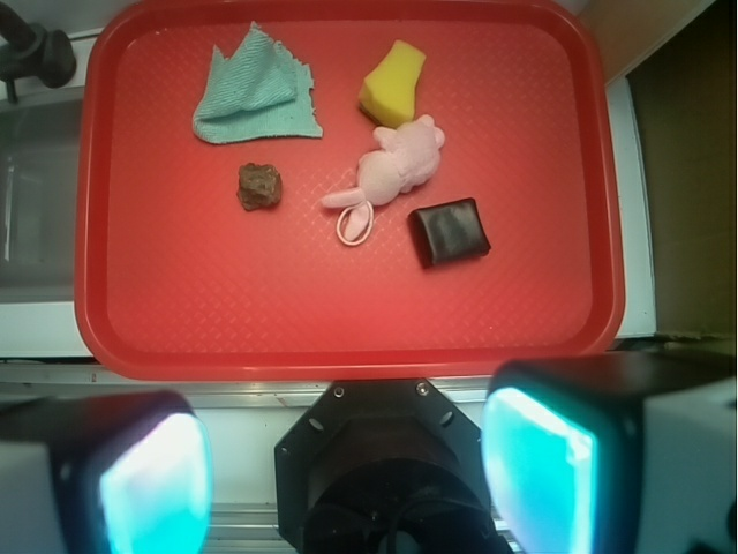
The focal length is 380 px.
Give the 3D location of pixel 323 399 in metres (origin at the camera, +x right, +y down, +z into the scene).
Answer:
(-0.019, 0.084, 0.272)

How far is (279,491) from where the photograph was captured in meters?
0.27

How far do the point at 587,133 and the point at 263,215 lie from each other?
0.859 ft

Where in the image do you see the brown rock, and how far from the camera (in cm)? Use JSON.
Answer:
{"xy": [260, 186], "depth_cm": 26.7}

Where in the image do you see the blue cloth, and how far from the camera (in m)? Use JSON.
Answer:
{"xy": [256, 95], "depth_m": 0.277}

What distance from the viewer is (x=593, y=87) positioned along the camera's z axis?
0.28m

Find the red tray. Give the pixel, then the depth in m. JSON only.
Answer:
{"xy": [345, 336], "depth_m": 0.283}

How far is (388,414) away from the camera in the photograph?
0.27 meters

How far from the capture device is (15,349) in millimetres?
282

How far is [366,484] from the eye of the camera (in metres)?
0.19

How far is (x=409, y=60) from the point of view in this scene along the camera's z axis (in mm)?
265

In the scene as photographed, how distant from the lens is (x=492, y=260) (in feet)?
0.94

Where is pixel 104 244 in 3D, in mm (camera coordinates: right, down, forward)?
(-188, -29, 281)

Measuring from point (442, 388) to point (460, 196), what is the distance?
14.5 centimetres

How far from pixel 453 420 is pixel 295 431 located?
0.11m

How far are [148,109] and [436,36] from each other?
0.778 feet

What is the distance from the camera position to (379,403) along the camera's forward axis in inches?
10.65
